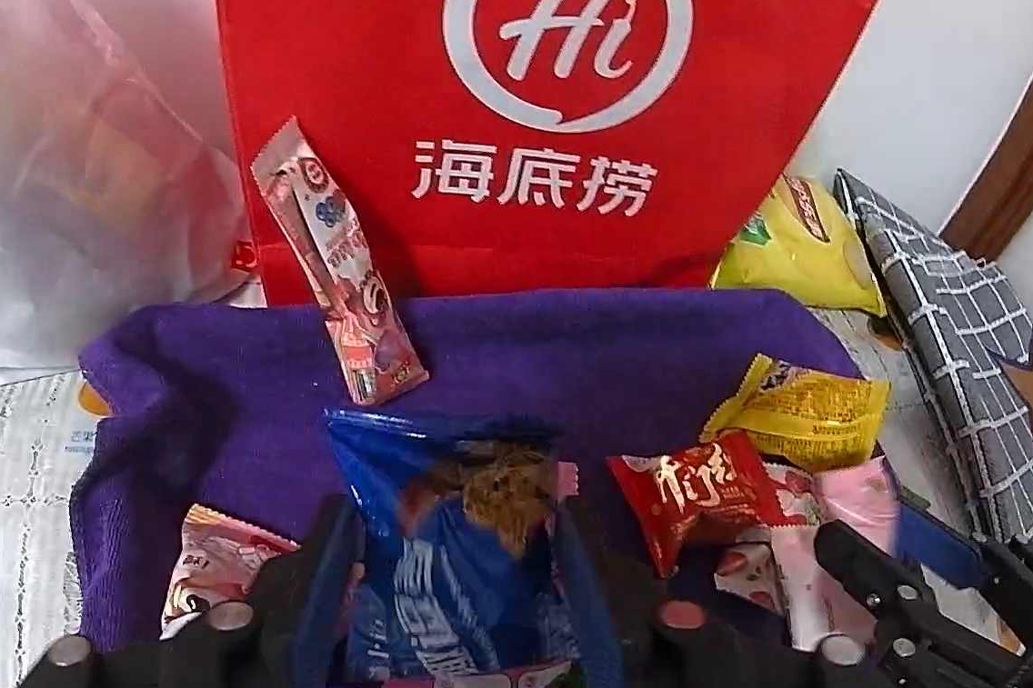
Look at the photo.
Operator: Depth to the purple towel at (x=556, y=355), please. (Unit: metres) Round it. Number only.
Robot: 0.26
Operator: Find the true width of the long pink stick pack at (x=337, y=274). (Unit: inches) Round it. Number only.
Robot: 1
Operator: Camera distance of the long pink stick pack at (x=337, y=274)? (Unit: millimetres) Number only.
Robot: 180
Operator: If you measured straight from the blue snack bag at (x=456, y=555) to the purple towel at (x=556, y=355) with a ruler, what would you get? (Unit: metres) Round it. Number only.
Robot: 0.16
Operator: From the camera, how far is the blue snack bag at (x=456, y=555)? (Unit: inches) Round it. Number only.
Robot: 4
